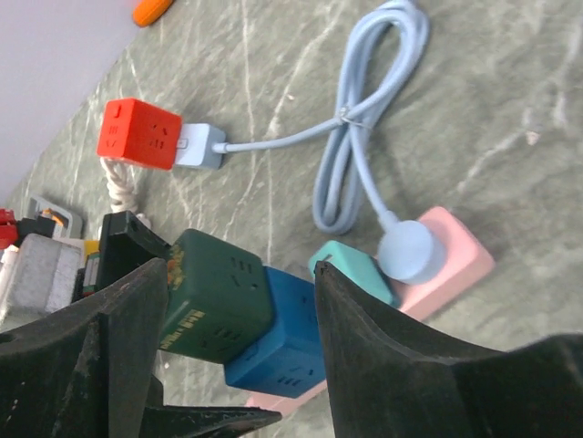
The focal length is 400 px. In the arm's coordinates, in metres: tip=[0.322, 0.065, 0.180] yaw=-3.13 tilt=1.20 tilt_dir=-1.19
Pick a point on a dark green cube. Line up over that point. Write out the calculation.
Dark green cube: pixel (219, 317)
Spot straight below the gripper: (383, 274)
Gap right in the picture ≈ -0.058 m
Gap up in the picture ≈ -0.023 m
Picture right, in the arm's axes = (cos(yaw), sin(yaw)) = (cos(-3.13), sin(-3.13)) = (-1.000, -0.012)
Picture up, in the arm's axes = (-sin(yaw), cos(yaw)) = (0.012, -1.000)
Move = gap right × picture right + gap up × picture up = -0.058 × (-1.000, -0.012) + (-0.023) × (0.012, -1.000) = (0.058, 0.024) m
New position = tip + move = (0.322, 0.065) + (0.058, 0.024) = (0.380, 0.089) m
Distance to move = √(0.058² + 0.024²) = 0.063 m
Lined up before moving (within 0.02 m)? 0.063 ≥ 0.02, so no
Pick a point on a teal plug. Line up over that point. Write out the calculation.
Teal plug: pixel (353, 262)
Spot straight below the gripper: (383, 274)
Gap right in the picture ≈ -0.008 m
Gap up in the picture ≈ 0.006 m
Picture right, in the arm's axes = (cos(yaw), sin(yaw)) = (cos(-3.13), sin(-3.13)) = (-1.000, -0.012)
Picture up, in the arm's axes = (-sin(yaw), cos(yaw)) = (0.012, -1.000)
Move = gap right × picture right + gap up × picture up = -0.008 × (-1.000, -0.012) + 0.006 × (0.012, -1.000) = (0.008, -0.006) m
New position = tip + move = (0.322, 0.065) + (0.008, -0.006) = (0.330, 0.059) m
Distance to move = √(0.008² + (-0.006)²) = 0.010 m
Lined up before moving (within 0.02 m)? 0.010 < 0.02, so yes
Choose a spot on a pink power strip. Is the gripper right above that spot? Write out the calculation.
Pink power strip: pixel (425, 297)
Spot straight below the gripper: (383, 274)
Gap right in the picture ≈ 0.018 m
Gap up in the picture ≈ -0.013 m
Picture right, in the arm's axes = (cos(yaw), sin(yaw)) = (cos(-3.13), sin(-3.13)) = (-1.000, -0.012)
Picture up, in the arm's axes = (-sin(yaw), cos(yaw)) = (0.012, -1.000)
Move = gap right × picture right + gap up × picture up = 0.018 × (-1.000, -0.012) + (-0.013) × (0.012, -1.000) = (-0.018, 0.013) m
New position = tip + move = (0.322, 0.065) + (-0.018, 0.013) = (0.304, 0.078) m
Distance to move = √((-0.018)² + 0.013²) = 0.022 m
Lined up (within 0.02 m)? 0.022 ≥ 0.02, so no
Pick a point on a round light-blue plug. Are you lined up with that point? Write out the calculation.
Round light-blue plug: pixel (413, 251)
Spot straight below the gripper: (383, 274)
Gap right in the picture ≈ 0.018 m
Gap up in the picture ≈ 0.012 m
Picture right, in the arm's axes = (cos(yaw), sin(yaw)) = (cos(-3.13), sin(-3.13)) = (-1.000, -0.012)
Picture up, in the arm's axes = (-sin(yaw), cos(yaw)) = (0.012, -1.000)
Move = gap right × picture right + gap up × picture up = 0.018 × (-1.000, -0.012) + 0.012 × (0.012, -1.000) = (-0.018, -0.012) m
New position = tip + move = (0.322, 0.065) + (-0.018, -0.012) = (0.304, 0.053) m
Distance to move = √((-0.018)² + (-0.012)²) = 0.022 m
Lined up (within 0.02 m)? 0.022 ≥ 0.02, so no
